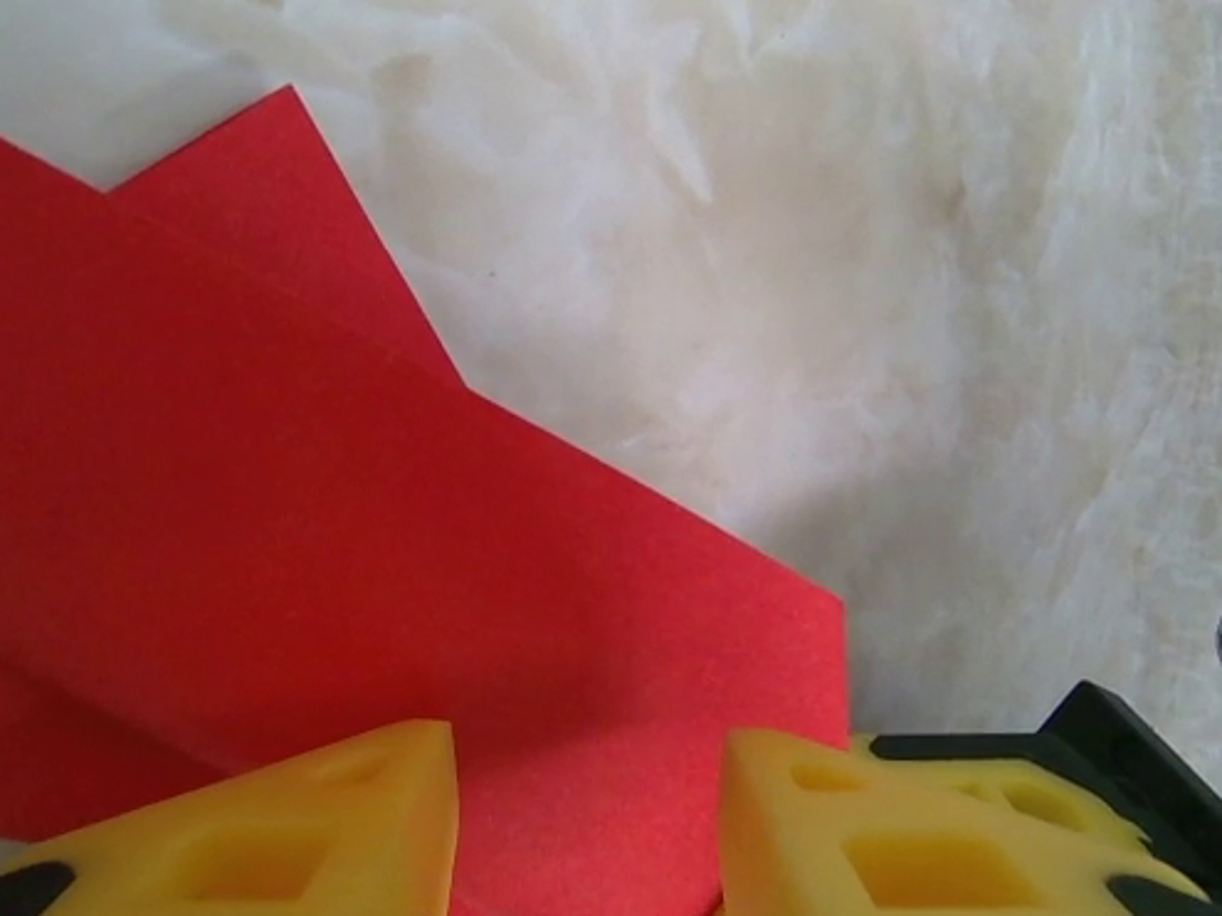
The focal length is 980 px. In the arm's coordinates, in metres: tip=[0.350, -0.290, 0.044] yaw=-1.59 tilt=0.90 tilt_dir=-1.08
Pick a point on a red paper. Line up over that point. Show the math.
Red paper: pixel (302, 556)
Where the gripper would land: (526, 744)
Error right in the picture ≈ -0.019 m
Error up in the picture ≈ 0.022 m
Picture right, in the arm's axes = (cos(yaw), sin(yaw)) = (cos(-1.59), sin(-1.59)) = (-0.019, -1.000)
Picture up, in the arm's axes = (-sin(yaw), cos(yaw)) = (1.000, -0.019)
Move = error right · picture right + error up · picture up = -0.019 · (-0.019, -1.000) + 0.022 · (1.000, -0.019) = (0.022, 0.019) m
Goal = tip + move = (0.350, -0.290) + (0.022, 0.019) = (0.372, -0.271) m
Distance to move = √(0.022² + 0.019²) = 0.029 m
Lined up before moving (within 0.02 m)? 0.029 ≥ 0.02, so no
